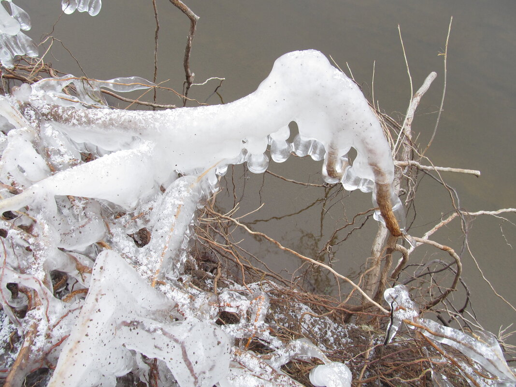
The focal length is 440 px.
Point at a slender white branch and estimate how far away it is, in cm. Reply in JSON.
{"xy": [435, 168], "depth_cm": 82.9}
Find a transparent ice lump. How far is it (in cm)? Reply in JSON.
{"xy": [239, 133], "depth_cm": 56.2}
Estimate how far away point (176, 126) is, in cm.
57.2
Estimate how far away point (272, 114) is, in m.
0.544
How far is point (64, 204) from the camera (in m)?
0.597
